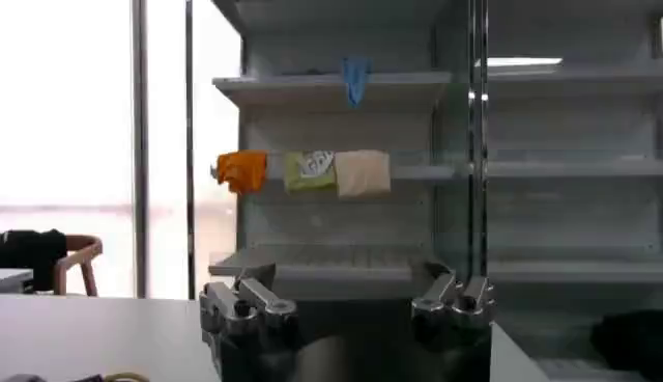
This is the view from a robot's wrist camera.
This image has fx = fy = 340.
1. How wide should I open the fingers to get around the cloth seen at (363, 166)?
About 18.7 cm
